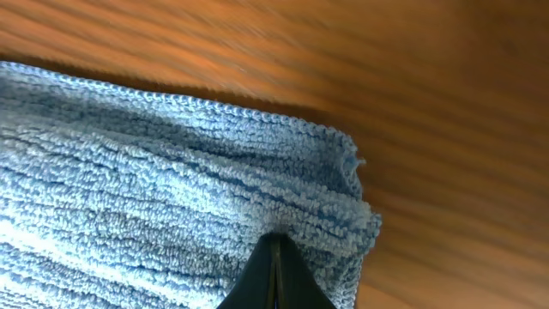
**Question:** What depth does the camera see the point at <473, 107> at?
A: 0.081m
B: 0.128m
C: 0.203m
**Answer:** A: 0.081m

**Question:** Work out how far the point at <285, 277> is from the camera's viewpoint.
A: 0.066m
B: 0.044m
**Answer:** A: 0.066m

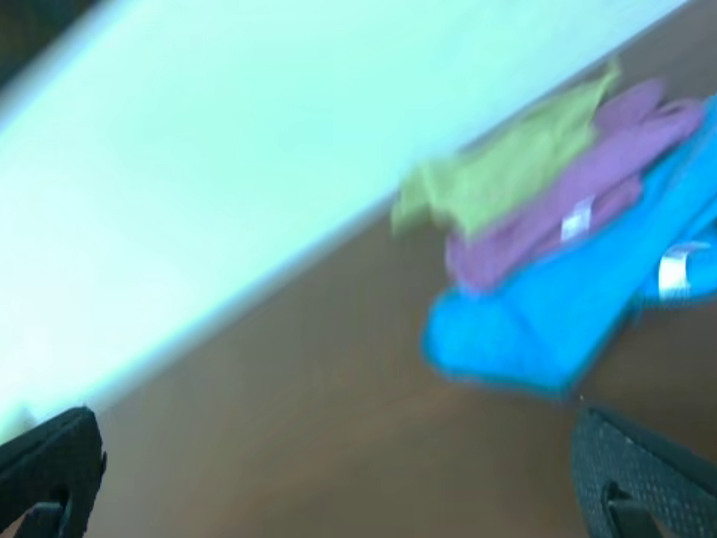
**Question:** What depth does the camera see the point at <662, 350> at?
A: 0.287m
B: 1.610m
C: 0.906m
D: 0.510m
**Answer:** A: 0.287m

**Question:** Work out how far the point at <475, 398> is from the camera's viewpoint.
A: 0.725m
B: 0.334m
**Answer:** B: 0.334m

